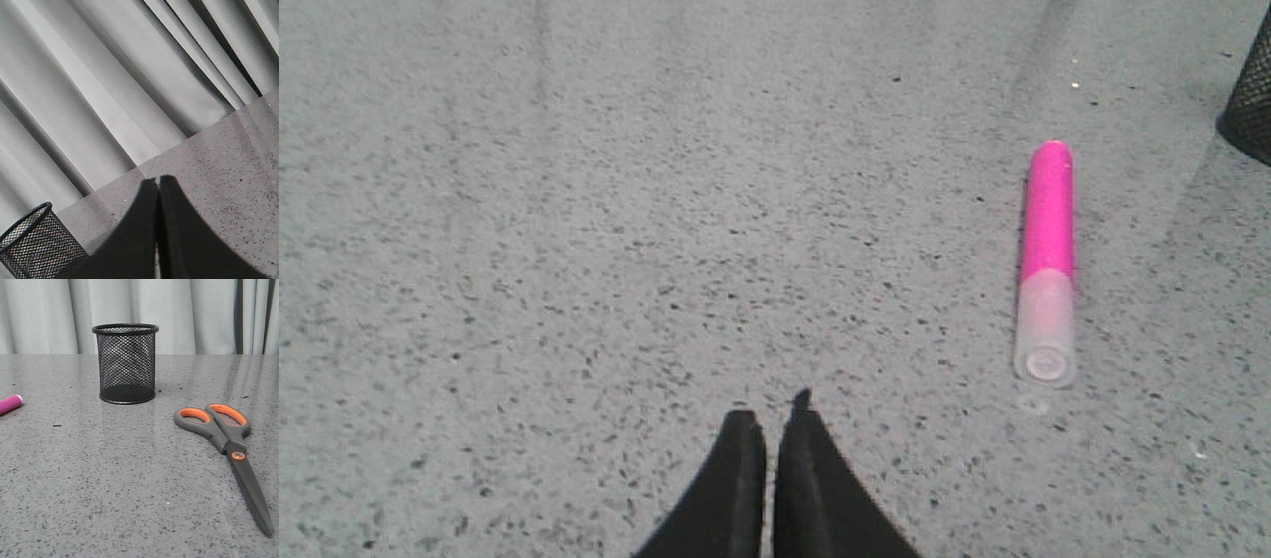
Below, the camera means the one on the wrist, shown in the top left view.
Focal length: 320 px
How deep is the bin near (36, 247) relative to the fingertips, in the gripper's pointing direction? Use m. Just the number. 0.212
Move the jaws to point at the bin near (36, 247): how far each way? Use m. left by 0.146; down by 0.215
